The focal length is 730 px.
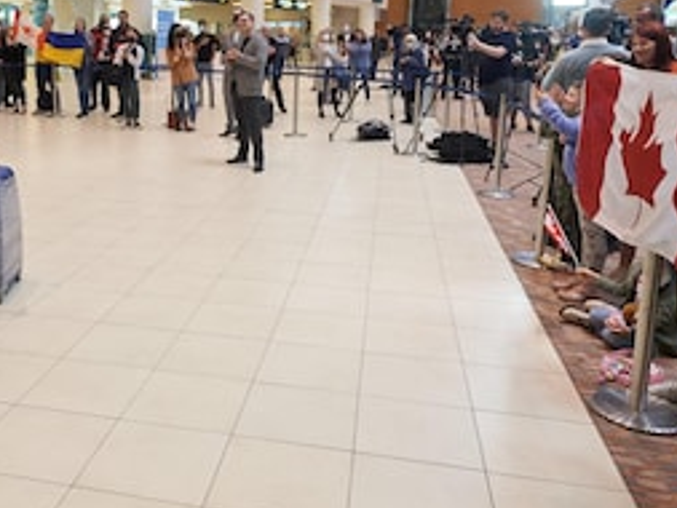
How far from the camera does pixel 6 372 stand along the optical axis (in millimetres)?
3248

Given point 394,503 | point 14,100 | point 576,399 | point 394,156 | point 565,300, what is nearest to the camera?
point 394,503

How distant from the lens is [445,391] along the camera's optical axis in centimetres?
353

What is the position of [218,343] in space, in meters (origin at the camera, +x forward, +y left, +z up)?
(3.78, 0.65, -0.44)

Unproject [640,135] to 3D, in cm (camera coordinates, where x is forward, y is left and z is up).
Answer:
(359, -132, 57)

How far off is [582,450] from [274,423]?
3.87ft

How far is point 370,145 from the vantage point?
10.4 metres

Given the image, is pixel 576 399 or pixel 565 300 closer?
pixel 576 399

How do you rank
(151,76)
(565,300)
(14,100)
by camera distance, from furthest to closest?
(151,76) > (14,100) > (565,300)

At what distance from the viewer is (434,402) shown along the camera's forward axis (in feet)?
11.2

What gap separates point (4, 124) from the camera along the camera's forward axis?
36.6 feet

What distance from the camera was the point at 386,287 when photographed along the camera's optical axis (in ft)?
15.8

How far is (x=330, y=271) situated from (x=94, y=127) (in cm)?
766

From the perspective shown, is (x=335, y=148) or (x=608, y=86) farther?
(x=335, y=148)

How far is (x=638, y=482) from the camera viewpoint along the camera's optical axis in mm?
3032

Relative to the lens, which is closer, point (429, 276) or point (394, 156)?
point (429, 276)

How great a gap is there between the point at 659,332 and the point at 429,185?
13.2ft

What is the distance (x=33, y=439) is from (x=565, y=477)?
1972mm

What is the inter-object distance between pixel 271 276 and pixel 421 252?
1285mm

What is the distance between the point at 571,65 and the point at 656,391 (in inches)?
89.4

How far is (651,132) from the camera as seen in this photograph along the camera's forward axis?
351 cm

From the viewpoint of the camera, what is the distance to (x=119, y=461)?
2.70 m

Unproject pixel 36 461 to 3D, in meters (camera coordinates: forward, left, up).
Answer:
(2.63, 1.12, -0.75)
